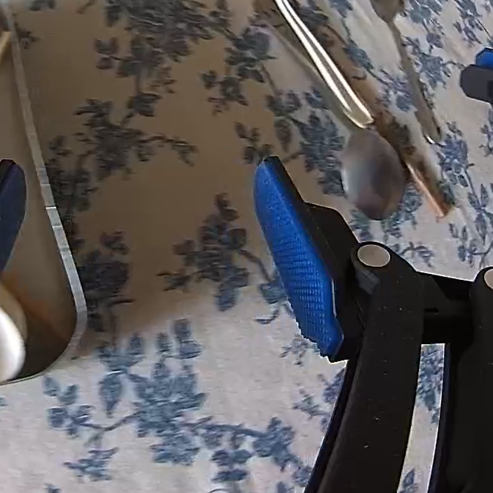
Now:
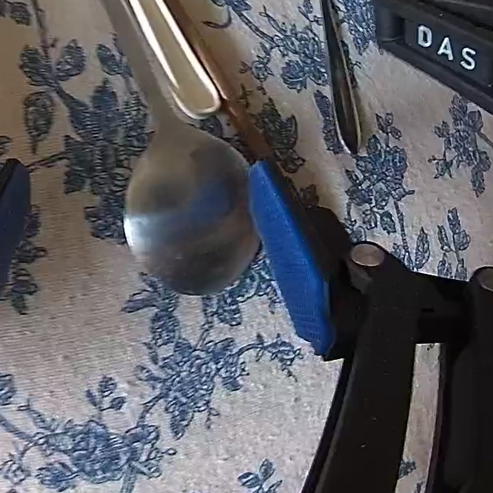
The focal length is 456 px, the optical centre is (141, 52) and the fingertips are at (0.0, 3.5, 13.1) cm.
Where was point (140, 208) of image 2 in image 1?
[351, 171]
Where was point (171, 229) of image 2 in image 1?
[368, 179]
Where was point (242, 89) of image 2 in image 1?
[378, 112]
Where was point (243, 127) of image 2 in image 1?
[382, 131]
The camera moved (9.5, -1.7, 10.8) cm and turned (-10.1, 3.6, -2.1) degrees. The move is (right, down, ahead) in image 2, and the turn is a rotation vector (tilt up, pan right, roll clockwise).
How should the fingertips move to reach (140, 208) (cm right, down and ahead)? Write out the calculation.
Same point in image 1: (351, 171)
Lens distortion: too large to triangulate
Estimated depth ≈ 12.1 cm
Right of the camera ≈ 0.0 cm
Down from the camera ≈ 4.3 cm
Offset = (right, down, depth) - fingertips = (0.0, 4.3, 12.1) - (0.0, 3.5, 13.1) = (0.0, 0.8, -1.0) cm
Between the fingers? yes
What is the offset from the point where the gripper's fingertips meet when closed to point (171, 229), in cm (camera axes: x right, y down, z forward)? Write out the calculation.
Same point in image 1: (368, 179)
Lens distortion: too large to triangulate
Estimated depth ≈ 11.8 cm
Right of the camera ≈ 0.8 cm
Down from the camera ≈ 4.8 cm
Offset = (right, down, depth) - fingertips = (0.8, 4.8, 11.8) - (0.0, 3.5, 13.1) = (0.8, 1.3, -1.3) cm
Between the fingers? yes
